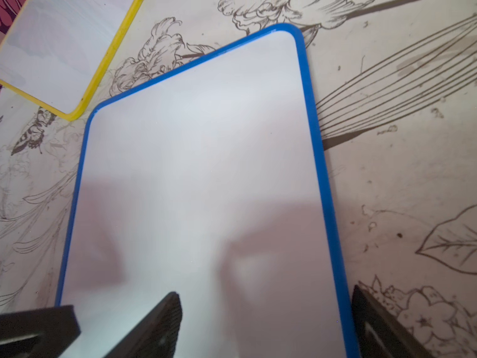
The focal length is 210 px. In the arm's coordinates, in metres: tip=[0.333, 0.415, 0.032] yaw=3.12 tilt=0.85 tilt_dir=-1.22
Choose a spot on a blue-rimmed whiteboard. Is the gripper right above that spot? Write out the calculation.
Blue-rimmed whiteboard: at (203, 212)
Where the gripper would land: (280, 298)
Gap right in the image ≈ -0.052 m
Gap up in the image ≈ 0.046 m
Image right, in the arm's axes = (cos(yaw), sin(yaw)) = (cos(3.12), sin(3.12)) = (-1.000, 0.022)
Image up, in the arm's axes = (-sin(yaw), cos(yaw)) = (-0.022, -1.000)
Move = gap right * image right + gap up * image up = -0.052 * (-1.000, 0.022) + 0.046 * (-0.022, -1.000) = (0.051, -0.047) m
Goal = tip + move = (0.333, 0.415) + (0.051, -0.047) = (0.384, 0.368) m
Length of the move = sqrt(0.051^2 + (-0.047)^2) = 0.069 m
Lined up (within 0.02 m)? 0.069 >= 0.02, so no
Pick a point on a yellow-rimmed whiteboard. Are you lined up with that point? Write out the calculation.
Yellow-rimmed whiteboard: at (59, 46)
Where the gripper would land: (280, 298)
Gap right in the image ≈ -0.288 m
Gap up in the image ≈ 0.258 m
Image right, in the arm's axes = (cos(yaw), sin(yaw)) = (cos(3.12), sin(3.12)) = (-1.000, 0.022)
Image up, in the arm's axes = (-sin(yaw), cos(yaw)) = (-0.022, -1.000)
Move = gap right * image right + gap up * image up = -0.288 * (-1.000, 0.022) + 0.258 * (-0.022, -1.000) = (0.282, -0.264) m
Goal = tip + move = (0.333, 0.415) + (0.282, -0.264) = (0.615, 0.151) m
Length of the move = sqrt(0.282^2 + (-0.264)^2) = 0.386 m
Lined up (within 0.02 m)? 0.386 >= 0.02, so no
